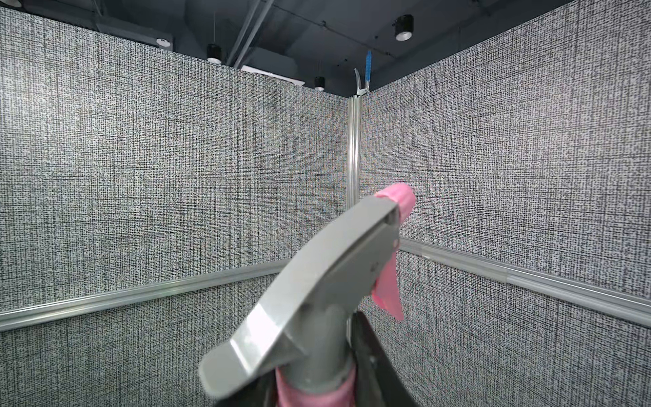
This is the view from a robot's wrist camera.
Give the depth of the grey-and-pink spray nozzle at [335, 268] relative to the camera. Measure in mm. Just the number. 73
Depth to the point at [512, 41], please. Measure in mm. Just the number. 480
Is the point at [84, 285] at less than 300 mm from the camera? No
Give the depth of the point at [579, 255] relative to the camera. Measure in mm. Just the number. 396
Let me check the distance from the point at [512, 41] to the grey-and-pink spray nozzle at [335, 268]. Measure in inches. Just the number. 26.1
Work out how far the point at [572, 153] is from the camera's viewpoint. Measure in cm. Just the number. 40.2
